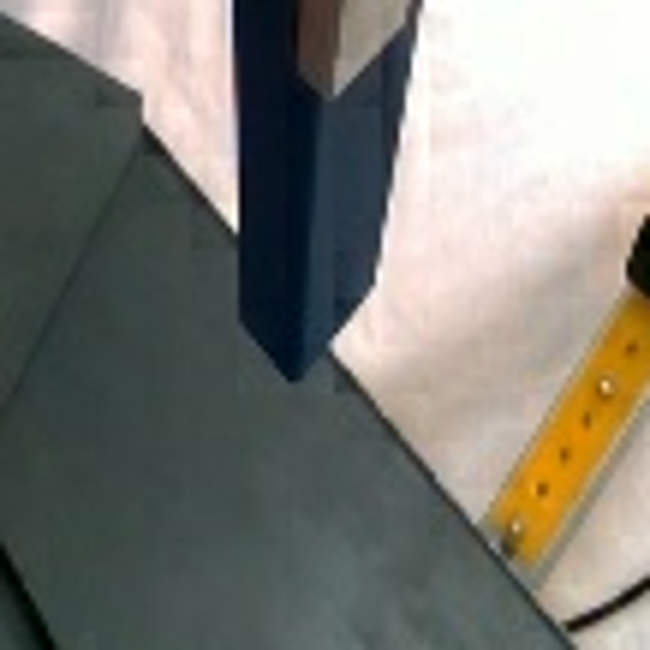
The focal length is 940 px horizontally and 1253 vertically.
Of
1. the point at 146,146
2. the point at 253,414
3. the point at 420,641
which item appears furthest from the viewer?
the point at 146,146

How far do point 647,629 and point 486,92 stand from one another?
278 mm

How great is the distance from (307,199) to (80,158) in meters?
0.431

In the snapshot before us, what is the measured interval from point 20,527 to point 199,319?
0.141 m

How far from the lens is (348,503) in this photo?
0.523 m

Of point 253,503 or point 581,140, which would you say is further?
point 581,140

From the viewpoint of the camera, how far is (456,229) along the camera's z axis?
2.171 ft

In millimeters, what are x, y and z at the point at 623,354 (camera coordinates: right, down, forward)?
(168, 11, 556)

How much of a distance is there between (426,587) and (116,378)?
19.1 cm

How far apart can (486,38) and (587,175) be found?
0.349 feet

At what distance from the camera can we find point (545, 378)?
2.050 feet

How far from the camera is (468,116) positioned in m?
0.672

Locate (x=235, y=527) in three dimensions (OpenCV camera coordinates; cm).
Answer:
(-4.8, 7.9, 50.6)

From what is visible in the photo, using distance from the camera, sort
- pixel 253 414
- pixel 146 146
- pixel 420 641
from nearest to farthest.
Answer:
pixel 420 641
pixel 253 414
pixel 146 146

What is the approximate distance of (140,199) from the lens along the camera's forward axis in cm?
60.7

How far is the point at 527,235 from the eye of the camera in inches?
25.32

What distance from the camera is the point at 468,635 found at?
49.7cm

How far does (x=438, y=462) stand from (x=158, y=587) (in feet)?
0.722

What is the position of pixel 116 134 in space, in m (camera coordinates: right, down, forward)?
(-0.140, -0.096, 0.612)

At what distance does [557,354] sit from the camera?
62.5 cm

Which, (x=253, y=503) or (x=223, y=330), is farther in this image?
(x=223, y=330)

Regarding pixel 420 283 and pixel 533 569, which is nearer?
pixel 533 569

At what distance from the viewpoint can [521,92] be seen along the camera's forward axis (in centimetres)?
65.9
